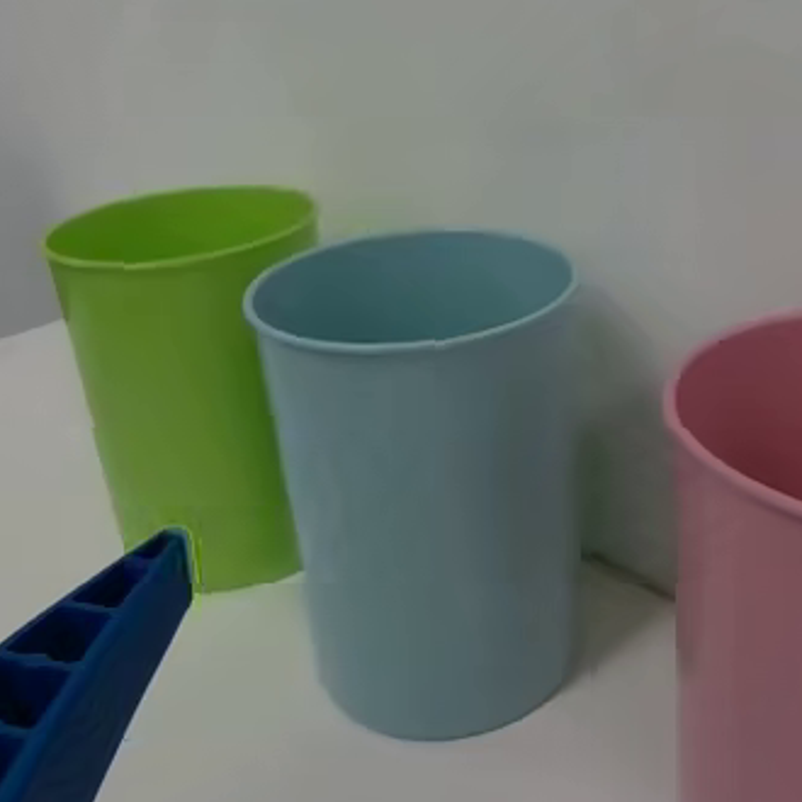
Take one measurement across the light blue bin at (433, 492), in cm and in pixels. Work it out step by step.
Real span ≈ 26.8 cm
Edges: (401, 234), (499, 728)
Apparent span = √((499 − 401)² + (728 − 234)²) = 504 px
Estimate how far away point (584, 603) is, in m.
0.58
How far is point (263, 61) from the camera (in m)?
0.68
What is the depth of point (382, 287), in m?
0.55
